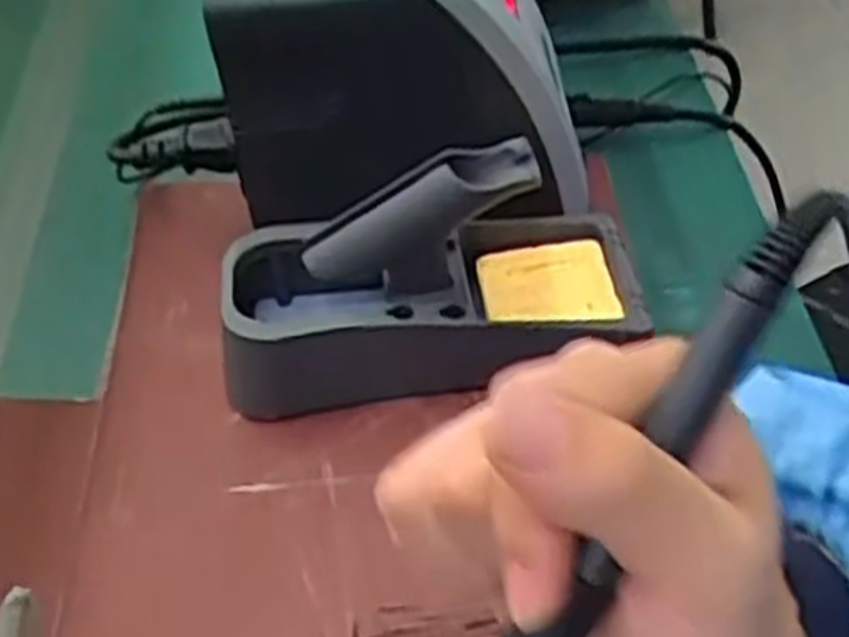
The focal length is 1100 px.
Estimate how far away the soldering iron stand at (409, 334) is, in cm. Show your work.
Edge pixels: (222, 335), (634, 268)
Actual size ≈ 16.8 cm
Size in the image = √((634 − 222)² + (335 − 268)²) = 417 px
Distance = focal length × actual size / size in the image = 1100 × 16.8 / 417 = 44.3 cm
